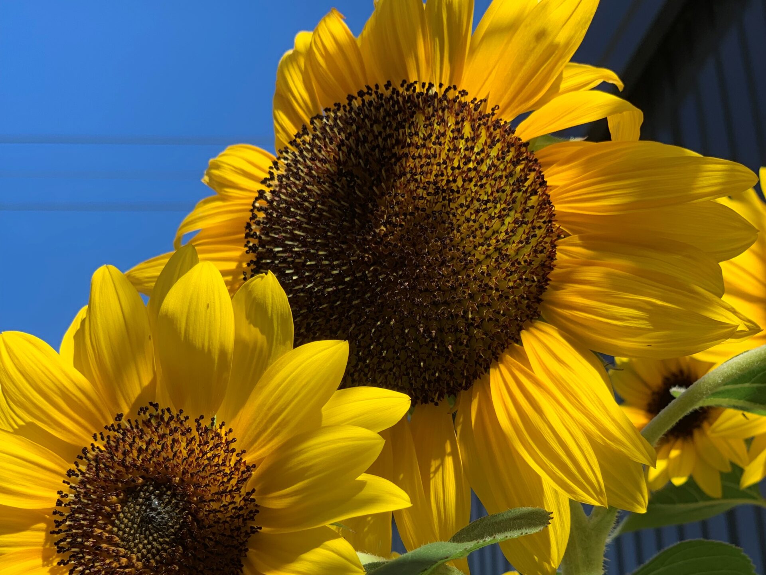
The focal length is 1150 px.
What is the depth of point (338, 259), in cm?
41.0
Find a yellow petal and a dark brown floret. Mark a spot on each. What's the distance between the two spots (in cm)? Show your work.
Yellow petal: pixel (637, 312), depth ≈ 38.7 cm
Dark brown floret: pixel (409, 236), depth ≈ 40.1 cm
Difference across the image ≈ 8.1 cm
Depth difference = 40.1 - 38.7 = 1.4 cm
Distance = √(difference across the image² + depth difference²) = √(8.1² + 1.4²) = 8.2 cm
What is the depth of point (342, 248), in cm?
41.0
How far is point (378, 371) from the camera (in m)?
0.40
